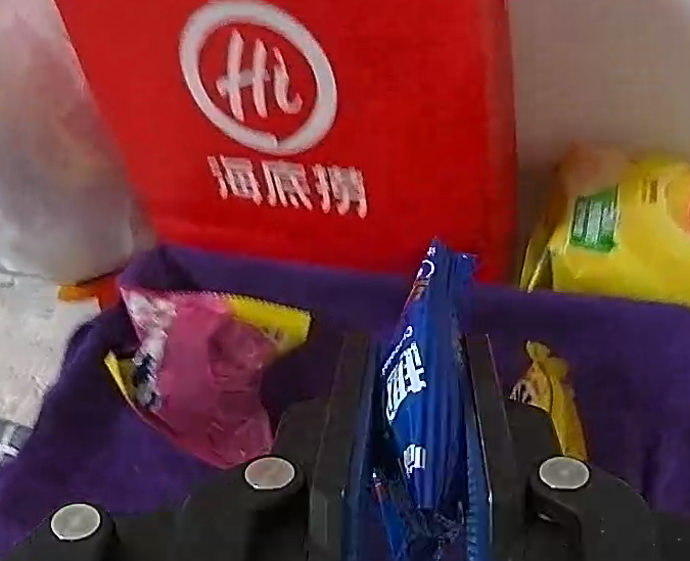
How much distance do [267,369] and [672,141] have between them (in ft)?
0.92

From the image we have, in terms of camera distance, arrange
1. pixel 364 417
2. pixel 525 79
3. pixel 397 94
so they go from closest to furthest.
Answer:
pixel 364 417 < pixel 397 94 < pixel 525 79

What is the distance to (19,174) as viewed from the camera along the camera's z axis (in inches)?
14.25

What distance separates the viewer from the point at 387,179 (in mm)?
304

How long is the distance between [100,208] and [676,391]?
0.36 meters

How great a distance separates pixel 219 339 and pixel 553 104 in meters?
0.24

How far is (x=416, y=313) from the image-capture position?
110 mm

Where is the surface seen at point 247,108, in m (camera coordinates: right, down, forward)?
(-0.049, -0.084, 0.303)

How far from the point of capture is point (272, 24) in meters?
0.26

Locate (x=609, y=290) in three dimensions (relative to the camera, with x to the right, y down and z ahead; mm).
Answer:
(140, 8, 316)

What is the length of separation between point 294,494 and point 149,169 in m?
0.32

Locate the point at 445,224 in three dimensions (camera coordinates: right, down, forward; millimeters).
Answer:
(50, -28, 312)

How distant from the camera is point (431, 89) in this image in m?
0.26

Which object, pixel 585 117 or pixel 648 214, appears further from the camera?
pixel 585 117

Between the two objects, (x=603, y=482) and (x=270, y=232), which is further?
(x=270, y=232)

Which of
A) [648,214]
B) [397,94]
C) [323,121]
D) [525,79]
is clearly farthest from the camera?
[525,79]

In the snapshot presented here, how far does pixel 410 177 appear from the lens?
0.30 m

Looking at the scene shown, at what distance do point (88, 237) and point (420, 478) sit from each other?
0.38 metres

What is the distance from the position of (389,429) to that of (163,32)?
252 mm

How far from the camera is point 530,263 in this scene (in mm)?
341

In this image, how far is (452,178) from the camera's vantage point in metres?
0.29

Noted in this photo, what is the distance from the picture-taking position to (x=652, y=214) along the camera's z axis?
323mm

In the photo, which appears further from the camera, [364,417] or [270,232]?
[270,232]
